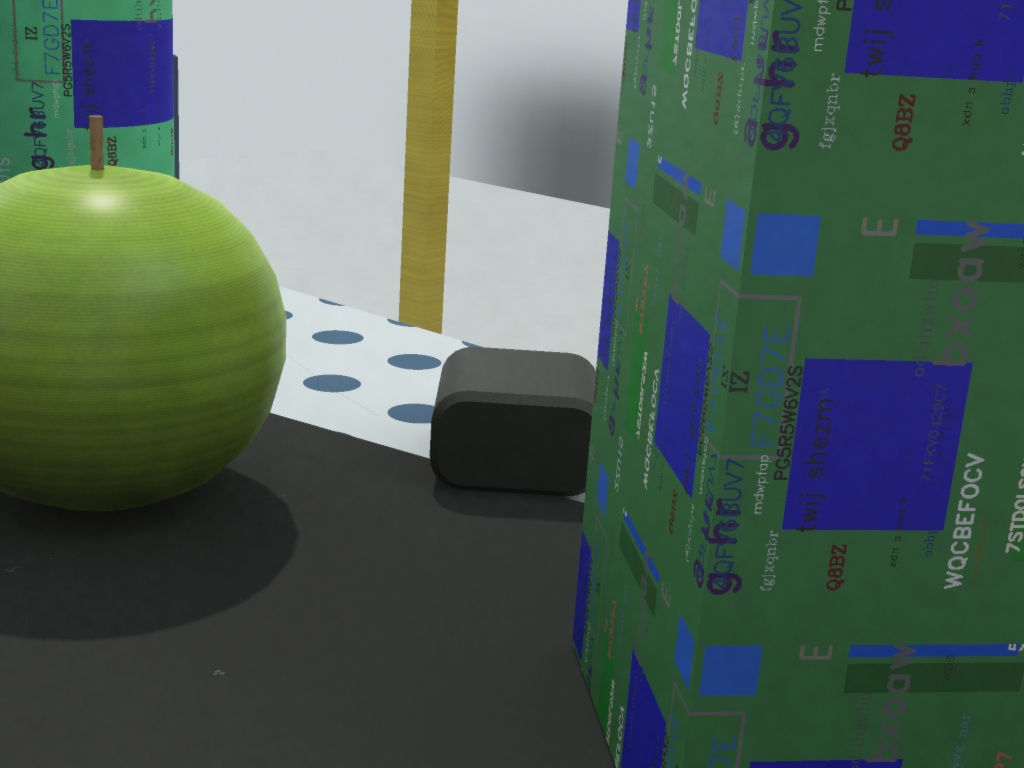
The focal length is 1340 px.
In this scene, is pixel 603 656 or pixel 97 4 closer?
pixel 603 656

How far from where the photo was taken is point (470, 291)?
4.01m

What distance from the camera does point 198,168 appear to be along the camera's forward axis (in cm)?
583.1

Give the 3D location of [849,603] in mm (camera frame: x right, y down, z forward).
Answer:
(39, 25, 155)

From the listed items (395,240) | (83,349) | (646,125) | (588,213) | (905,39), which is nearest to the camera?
(905,39)

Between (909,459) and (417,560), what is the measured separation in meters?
0.13

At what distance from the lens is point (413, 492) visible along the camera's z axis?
0.952ft

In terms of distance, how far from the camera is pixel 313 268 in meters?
4.17

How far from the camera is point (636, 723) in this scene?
0.598 ft

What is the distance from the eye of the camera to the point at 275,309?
0.27 meters

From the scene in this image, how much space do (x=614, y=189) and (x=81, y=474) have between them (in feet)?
0.37

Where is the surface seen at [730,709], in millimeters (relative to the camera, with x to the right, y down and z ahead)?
(26, 38, 158)

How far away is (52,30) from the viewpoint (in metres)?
0.35

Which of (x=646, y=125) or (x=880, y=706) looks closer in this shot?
(x=880, y=706)

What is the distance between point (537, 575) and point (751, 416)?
4.55 inches

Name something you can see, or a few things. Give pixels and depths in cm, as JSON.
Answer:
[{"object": "charger", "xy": [513, 421], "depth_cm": 28.6}]

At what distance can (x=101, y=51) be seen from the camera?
1.162 feet

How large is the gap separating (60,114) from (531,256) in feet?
13.81
